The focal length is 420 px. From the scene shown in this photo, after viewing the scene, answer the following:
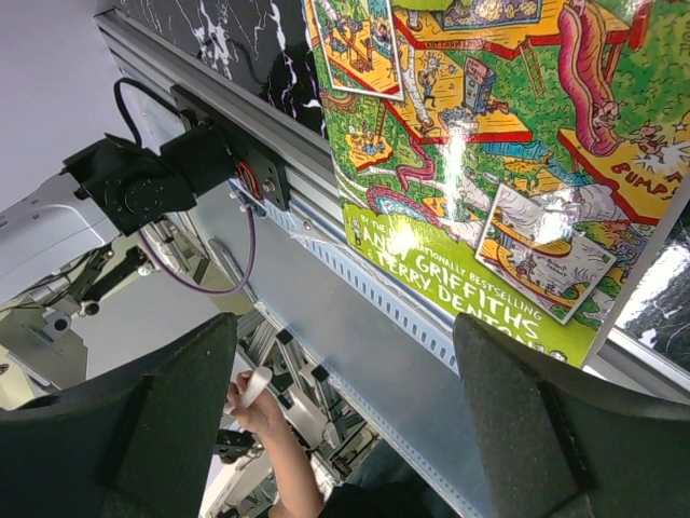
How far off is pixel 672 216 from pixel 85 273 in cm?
148.7

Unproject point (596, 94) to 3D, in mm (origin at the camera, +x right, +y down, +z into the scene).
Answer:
(54, -37, 91)

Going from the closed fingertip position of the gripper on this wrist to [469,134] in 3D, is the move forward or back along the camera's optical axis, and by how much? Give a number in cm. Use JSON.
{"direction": "back", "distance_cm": 2.3}

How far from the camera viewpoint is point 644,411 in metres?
0.060

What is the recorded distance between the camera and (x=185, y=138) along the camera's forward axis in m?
0.419

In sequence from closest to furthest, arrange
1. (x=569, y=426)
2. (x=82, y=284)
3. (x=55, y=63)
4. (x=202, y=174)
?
(x=569, y=426) → (x=202, y=174) → (x=55, y=63) → (x=82, y=284)

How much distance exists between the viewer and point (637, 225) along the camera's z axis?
10.1 cm

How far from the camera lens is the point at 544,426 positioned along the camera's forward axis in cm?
7.9

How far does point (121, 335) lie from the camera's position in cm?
246.2

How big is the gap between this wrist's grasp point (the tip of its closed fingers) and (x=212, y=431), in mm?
55

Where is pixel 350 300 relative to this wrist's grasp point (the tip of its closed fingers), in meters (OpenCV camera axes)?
(0.004, 0.022, 0.324)

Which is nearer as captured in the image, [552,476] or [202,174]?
[552,476]

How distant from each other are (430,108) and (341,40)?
4.2 cm

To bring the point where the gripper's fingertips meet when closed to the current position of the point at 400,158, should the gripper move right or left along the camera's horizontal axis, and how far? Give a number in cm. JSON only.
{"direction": "right", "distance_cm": 2.1}

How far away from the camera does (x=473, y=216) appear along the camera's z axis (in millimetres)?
146

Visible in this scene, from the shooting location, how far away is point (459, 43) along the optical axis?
0.110 metres

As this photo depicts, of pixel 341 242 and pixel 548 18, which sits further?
pixel 341 242

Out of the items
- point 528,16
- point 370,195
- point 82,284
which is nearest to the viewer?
point 528,16

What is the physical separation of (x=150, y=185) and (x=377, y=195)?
0.277 metres

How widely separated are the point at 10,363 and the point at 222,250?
17.44 inches

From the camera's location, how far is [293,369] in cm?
92.2

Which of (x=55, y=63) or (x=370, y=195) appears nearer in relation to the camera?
(x=370, y=195)

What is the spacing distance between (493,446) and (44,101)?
716mm

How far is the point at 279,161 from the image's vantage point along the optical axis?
1.285 feet

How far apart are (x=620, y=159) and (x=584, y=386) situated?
5.2cm

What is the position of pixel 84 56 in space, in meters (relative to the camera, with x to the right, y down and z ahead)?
(-0.372, -0.291, 0.587)

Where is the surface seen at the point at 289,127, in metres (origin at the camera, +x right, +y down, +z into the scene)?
(-0.049, -0.112, 0.348)
